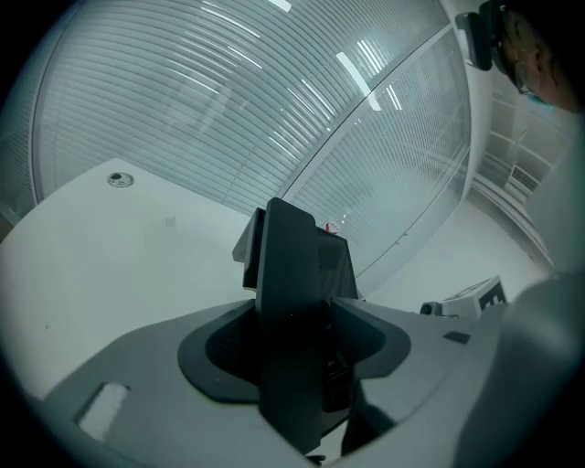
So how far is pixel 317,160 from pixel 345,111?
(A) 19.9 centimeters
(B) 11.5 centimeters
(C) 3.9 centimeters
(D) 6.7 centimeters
A
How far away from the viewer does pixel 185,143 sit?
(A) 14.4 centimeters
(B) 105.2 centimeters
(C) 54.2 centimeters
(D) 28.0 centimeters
D
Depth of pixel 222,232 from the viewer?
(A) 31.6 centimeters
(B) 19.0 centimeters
A
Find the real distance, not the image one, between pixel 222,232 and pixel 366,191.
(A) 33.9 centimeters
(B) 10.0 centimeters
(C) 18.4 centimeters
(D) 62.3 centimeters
D
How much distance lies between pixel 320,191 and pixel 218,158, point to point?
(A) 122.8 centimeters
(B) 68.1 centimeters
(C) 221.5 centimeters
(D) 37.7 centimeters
D
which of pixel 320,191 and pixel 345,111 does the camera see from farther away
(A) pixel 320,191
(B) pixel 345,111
A
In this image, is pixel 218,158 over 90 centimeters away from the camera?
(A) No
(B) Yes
A
